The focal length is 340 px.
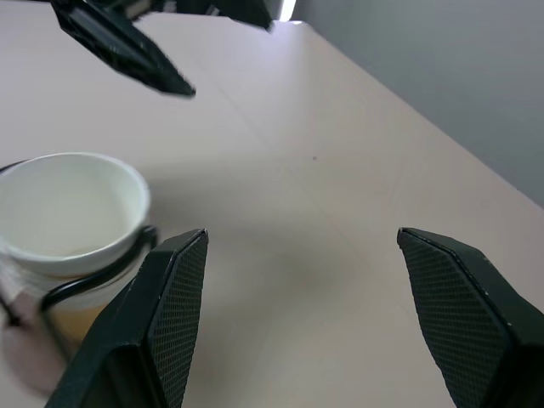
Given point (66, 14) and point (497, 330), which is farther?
point (66, 14)

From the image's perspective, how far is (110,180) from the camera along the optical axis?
0.207m

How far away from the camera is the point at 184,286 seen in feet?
0.255

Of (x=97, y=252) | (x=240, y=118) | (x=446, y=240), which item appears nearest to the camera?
(x=446, y=240)

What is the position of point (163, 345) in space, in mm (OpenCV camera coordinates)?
(-20, 27, 64)

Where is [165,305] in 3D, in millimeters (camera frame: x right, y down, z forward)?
(-20, 20, 66)

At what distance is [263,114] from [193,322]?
0.473m

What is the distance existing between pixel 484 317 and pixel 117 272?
0.147m

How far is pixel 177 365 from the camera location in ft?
0.231

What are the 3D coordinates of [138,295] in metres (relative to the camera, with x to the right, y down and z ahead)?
(-0.025, 0.018, 0.065)

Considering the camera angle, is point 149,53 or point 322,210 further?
point 322,210

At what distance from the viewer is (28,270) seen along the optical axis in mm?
158

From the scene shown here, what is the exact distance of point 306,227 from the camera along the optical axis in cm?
38.1

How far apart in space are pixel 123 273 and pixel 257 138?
13.59 inches

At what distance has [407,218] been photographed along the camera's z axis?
0.435 meters

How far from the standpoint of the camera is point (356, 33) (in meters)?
0.892

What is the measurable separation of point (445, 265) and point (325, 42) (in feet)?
2.956

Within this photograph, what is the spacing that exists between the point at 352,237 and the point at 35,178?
30.8 cm

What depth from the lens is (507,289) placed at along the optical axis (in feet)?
0.218

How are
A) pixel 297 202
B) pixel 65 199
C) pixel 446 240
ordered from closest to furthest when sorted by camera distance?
1. pixel 446 240
2. pixel 65 199
3. pixel 297 202

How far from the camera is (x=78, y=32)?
16.5cm
